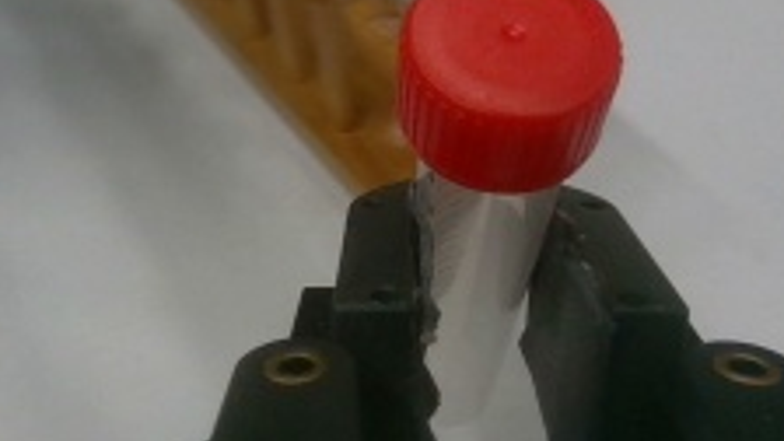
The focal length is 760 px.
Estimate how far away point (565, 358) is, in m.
0.085
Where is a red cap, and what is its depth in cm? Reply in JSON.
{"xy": [509, 68], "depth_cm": 5.6}
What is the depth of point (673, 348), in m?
0.074
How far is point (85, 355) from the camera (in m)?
0.230
